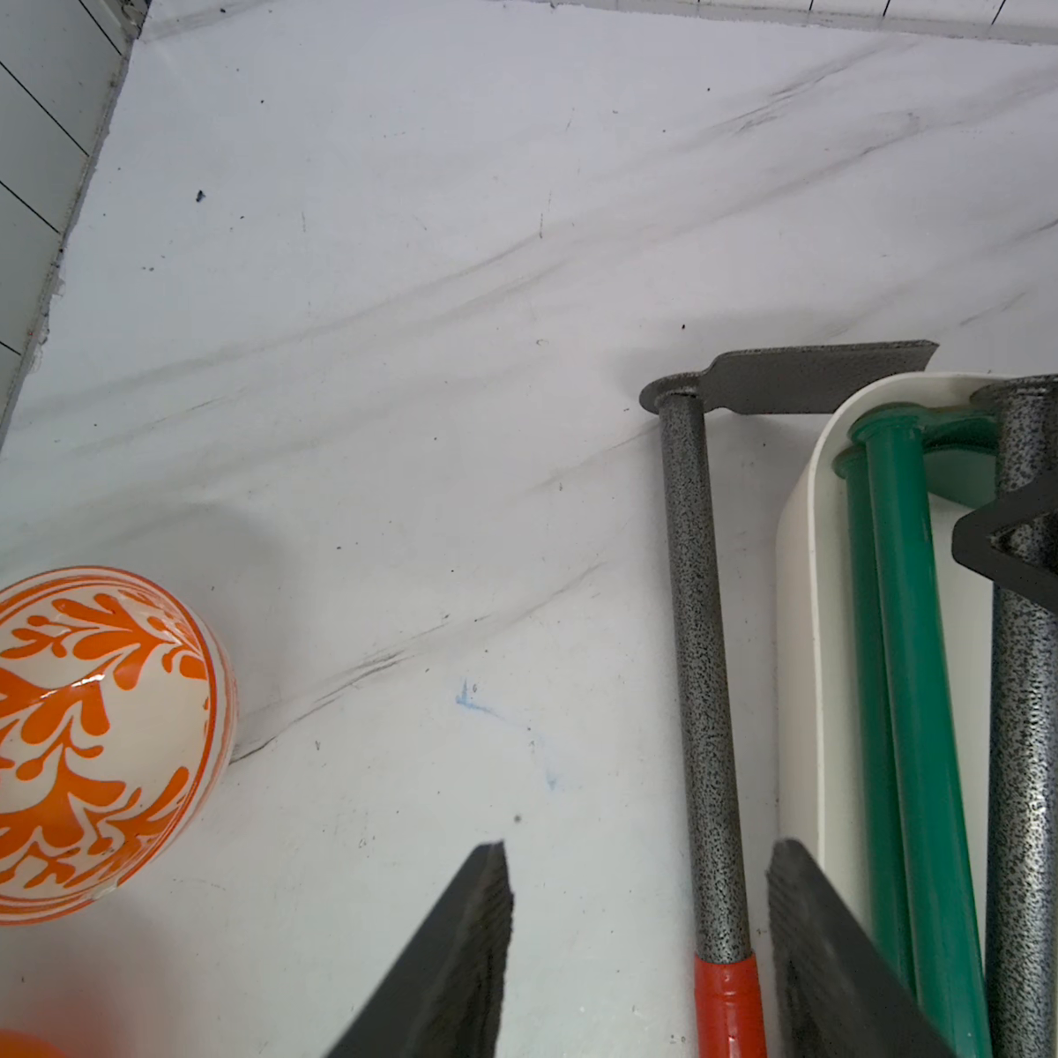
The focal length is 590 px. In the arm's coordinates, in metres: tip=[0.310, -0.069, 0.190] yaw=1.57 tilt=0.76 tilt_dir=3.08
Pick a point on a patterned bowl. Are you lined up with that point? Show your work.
Patterned bowl: pixel (61, 740)
Spot straight below the gripper: (586, 770)
Offset right in the picture ~ -0.216 m
Offset up in the picture ~ 0.014 m
Picture right, in the arm's axes = (cos(yaw), sin(yaw)) = (cos(1.57), sin(1.57)) = (0.001, 1.000)
Picture up, in the arm's axes = (-sin(yaw), cos(yaw)) = (-1.000, 0.001)
Move = offset right * picture right + offset up * picture up = -0.216 * (0.001, 1.000) + 0.014 * (-1.000, 0.001) = (-0.014, -0.216) m
Target = tip + move = (0.310, -0.069) + (-0.014, -0.216) = (0.296, -0.285) m
Distance to move = sqrt((-0.014)**2 + (-0.216)**2) = 0.216 m
Lined up (within 0.02 m)? 0.216 >= 0.02, so no
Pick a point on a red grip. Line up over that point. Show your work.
Red grip: pixel (725, 986)
Spot straight below the gripper: (586, 770)
Offset right in the picture ~ 0.054 m
Offset up in the picture ~ -0.072 m
Picture right, in the arm's axes = (cos(yaw), sin(yaw)) = (cos(1.57), sin(1.57)) = (0.001, 1.000)
Picture up, in the arm's axes = (-sin(yaw), cos(yaw)) = (-1.000, 0.001)
Move = offset right * picture right + offset up * picture up = 0.054 * (0.001, 1.000) + (-0.072) * (-1.000, 0.001) = (0.072, 0.054) m
Target = tip + move = (0.310, -0.069) + (0.072, 0.054) = (0.382, -0.015) m
Distance to move = sqrt(0.072**2 + 0.054**2) = 0.090 m
Lined up already (within 0.02 m)? 0.090 >= 0.02, so no
